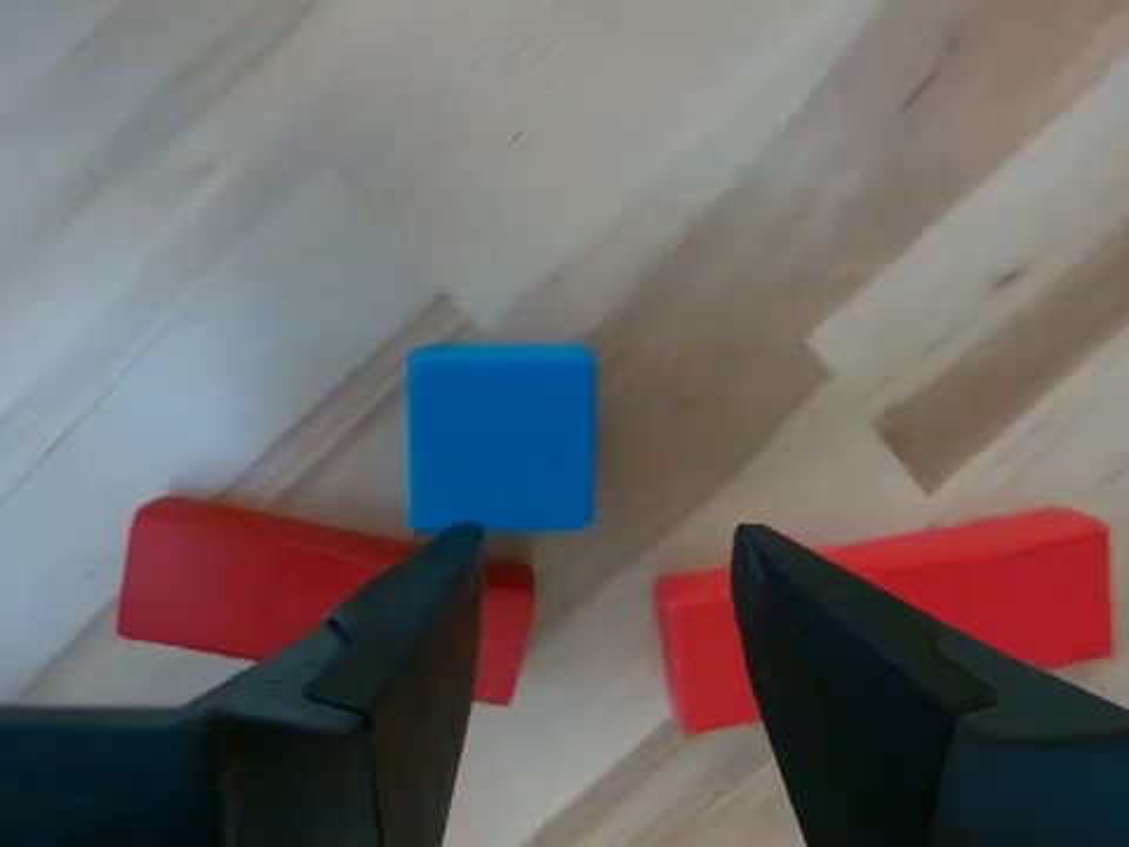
Depth to the red bar at (x=241, y=575), please. In inches, please. Roughly is fine. Answer in JSON.

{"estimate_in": 5}

Confirm or deny: the small blue block at (x=502, y=396) is wider than 2 in. Answer in JSON.

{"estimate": false}

